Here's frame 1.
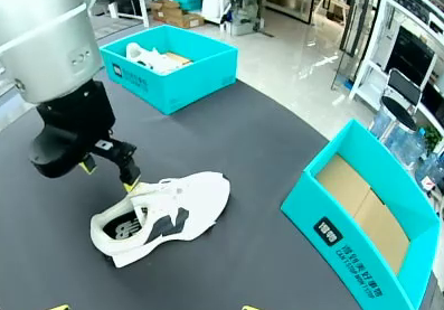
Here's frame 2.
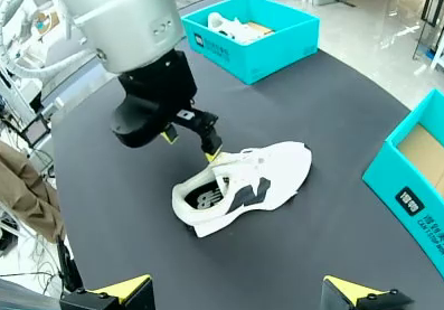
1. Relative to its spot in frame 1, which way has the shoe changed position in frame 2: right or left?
Right.
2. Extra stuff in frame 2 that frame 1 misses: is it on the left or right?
Left.
